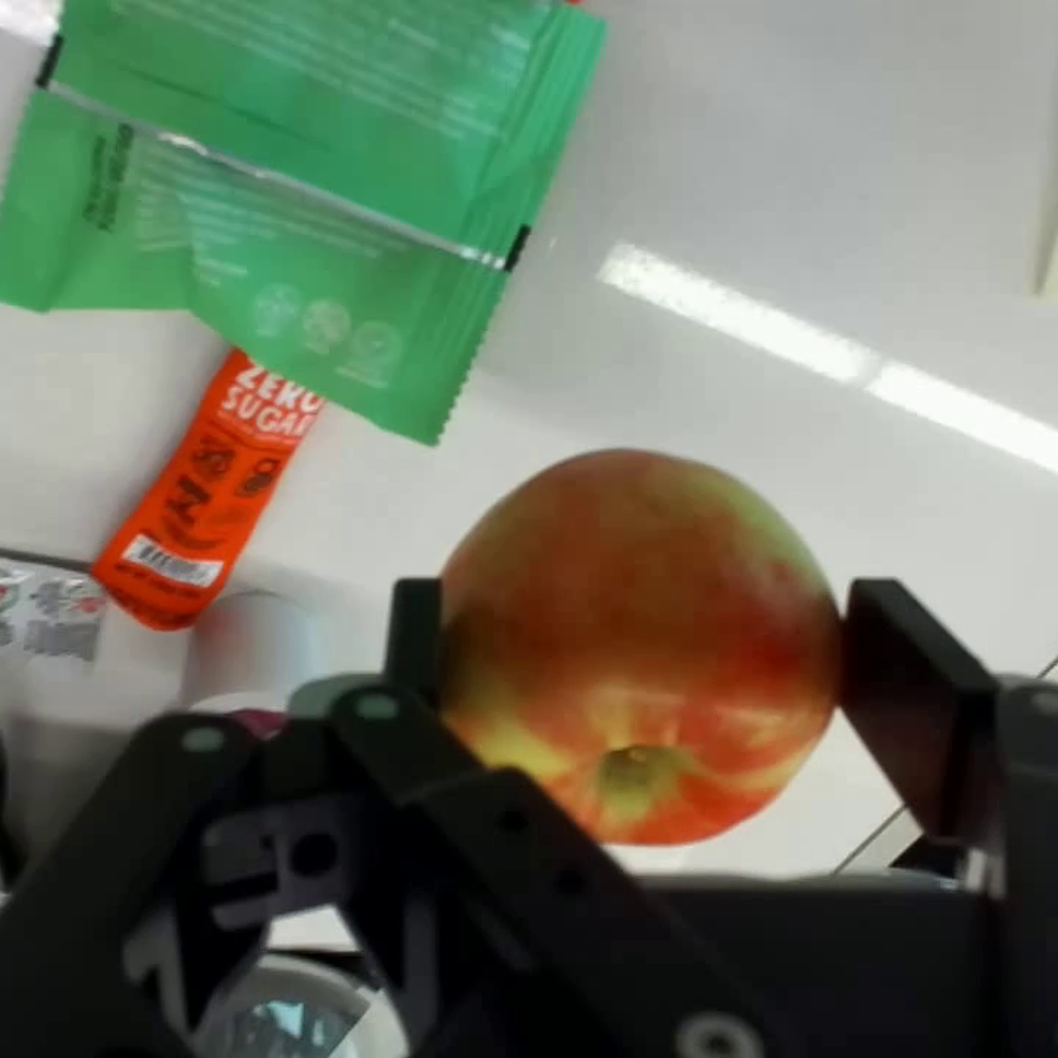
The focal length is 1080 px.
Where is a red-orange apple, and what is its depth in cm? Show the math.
Location: (639, 632)
Edges: (475, 525), (807, 757)
Span in the image = √((807 − 475)² + (757 − 525)²) = 405 px
Actual span ≈ 5.9 cm
Depth = focal length × actual span ÷ span in the image = 1080 × 5.9 ÷ 405 = 15.7 cm
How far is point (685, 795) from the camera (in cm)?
15.9
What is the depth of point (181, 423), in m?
0.258
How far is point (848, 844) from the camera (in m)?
0.403
